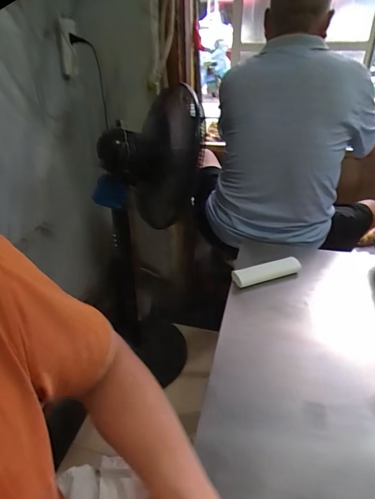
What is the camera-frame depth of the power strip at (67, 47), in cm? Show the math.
Edge pixels: (65, 17), (70, 78)
Actual size across the line of sight ≈ 19.7 cm
Size in pixels = √((70 − 65)² + (78 − 17)²) = 61 px
Focal length ≈ 340 px
Distance from the camera = focal length × actual size ÷ size in pixels = 340 × 19.7 ÷ 61 = 109.8 cm
